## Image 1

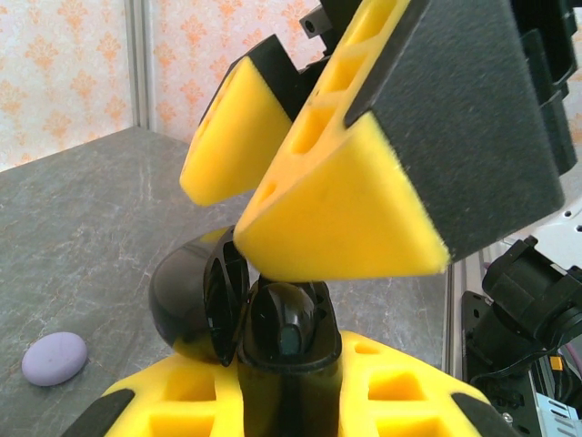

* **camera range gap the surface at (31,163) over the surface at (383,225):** 21.5 inches
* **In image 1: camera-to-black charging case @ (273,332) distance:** 2.6 inches
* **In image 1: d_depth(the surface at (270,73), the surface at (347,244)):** 3.3 inches
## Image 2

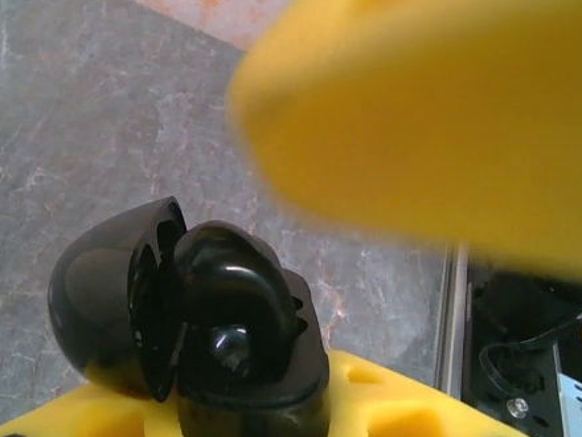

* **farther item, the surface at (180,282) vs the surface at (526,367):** the surface at (526,367)
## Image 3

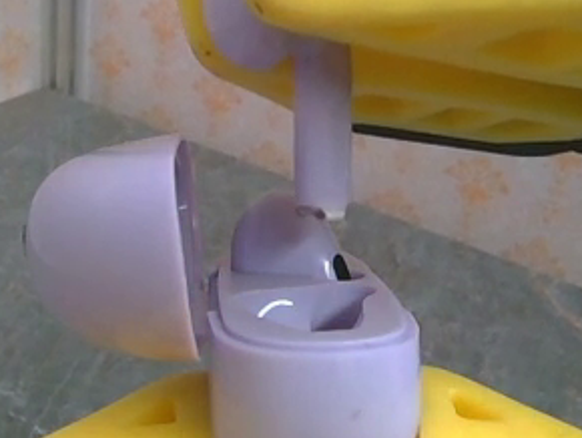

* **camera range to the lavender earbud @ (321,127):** 3.0 inches
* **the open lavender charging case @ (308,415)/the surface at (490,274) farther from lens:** the surface at (490,274)
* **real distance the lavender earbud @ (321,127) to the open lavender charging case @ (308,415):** 1.0 inches
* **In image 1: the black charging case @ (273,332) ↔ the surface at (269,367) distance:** 0.3 inches
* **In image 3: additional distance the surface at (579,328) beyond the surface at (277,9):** 21.3 inches
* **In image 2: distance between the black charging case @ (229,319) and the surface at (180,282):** 0.3 inches
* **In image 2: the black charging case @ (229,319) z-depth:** 2.7 inches
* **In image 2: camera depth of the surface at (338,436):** 2.5 inches
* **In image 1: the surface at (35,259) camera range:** 16.9 inches
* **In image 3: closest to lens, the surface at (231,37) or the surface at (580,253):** the surface at (231,37)
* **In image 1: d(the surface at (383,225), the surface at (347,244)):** 0.3 inches
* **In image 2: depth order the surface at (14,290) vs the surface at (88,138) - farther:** the surface at (88,138)
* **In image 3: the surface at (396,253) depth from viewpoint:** 26.0 inches
